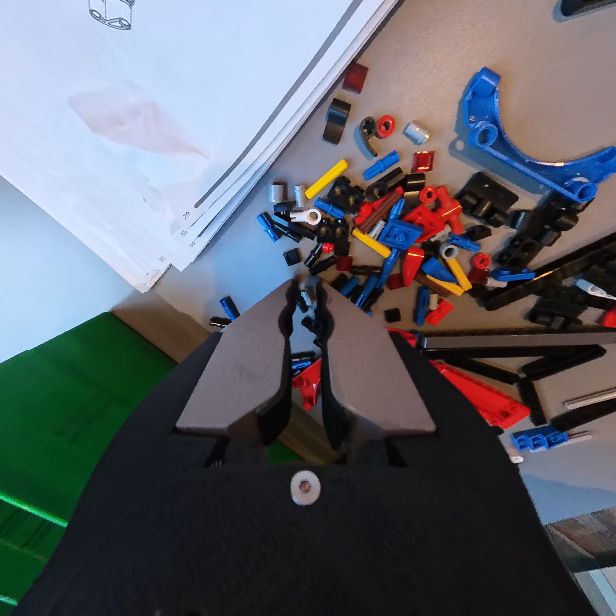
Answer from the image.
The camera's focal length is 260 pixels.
The spot at (107, 550) lies at roughly 4.2 cm from the camera.
Depth comparison of the spot at (359, 440) and the spot at (305, 158): the farther is the spot at (305, 158).
The camera is separated from the spot at (396, 108) by 11.0 cm.
